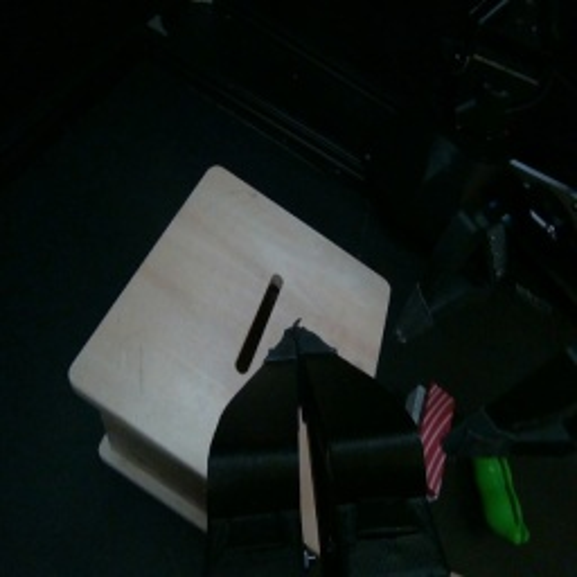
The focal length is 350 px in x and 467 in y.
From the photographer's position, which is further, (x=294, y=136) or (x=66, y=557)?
(x=294, y=136)

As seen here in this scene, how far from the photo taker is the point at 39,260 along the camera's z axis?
11.85 inches

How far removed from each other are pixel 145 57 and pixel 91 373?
41.3cm

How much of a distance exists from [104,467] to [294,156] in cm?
34.7

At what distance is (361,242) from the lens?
0.435 m

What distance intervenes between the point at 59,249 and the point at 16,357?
0.269 feet

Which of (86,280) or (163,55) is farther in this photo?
(163,55)

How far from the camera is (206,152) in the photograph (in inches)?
16.72

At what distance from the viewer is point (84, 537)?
0.226 metres

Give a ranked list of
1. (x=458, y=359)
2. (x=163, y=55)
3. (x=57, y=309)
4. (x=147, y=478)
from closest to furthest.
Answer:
1. (x=147, y=478)
2. (x=57, y=309)
3. (x=458, y=359)
4. (x=163, y=55)

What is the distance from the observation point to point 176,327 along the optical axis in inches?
7.66

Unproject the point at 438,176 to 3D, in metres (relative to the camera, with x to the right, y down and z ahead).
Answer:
(0.183, -0.105, 0.432)

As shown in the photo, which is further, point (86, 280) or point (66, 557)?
point (86, 280)

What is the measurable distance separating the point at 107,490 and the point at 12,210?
21.3 cm

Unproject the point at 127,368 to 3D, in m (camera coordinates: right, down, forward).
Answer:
(-0.082, 0.029, 0.177)

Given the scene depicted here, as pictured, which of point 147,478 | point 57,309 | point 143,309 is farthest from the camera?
point 57,309

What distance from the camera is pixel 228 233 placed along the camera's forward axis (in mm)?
233

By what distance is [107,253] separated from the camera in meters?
0.324

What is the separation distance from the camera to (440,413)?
31.5cm

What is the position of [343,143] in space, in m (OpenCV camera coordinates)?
(0.077, -0.158, 0.503)

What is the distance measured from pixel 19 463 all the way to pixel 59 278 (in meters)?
0.116

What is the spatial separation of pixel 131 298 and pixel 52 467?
0.123 m

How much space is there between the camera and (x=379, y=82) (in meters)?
0.596
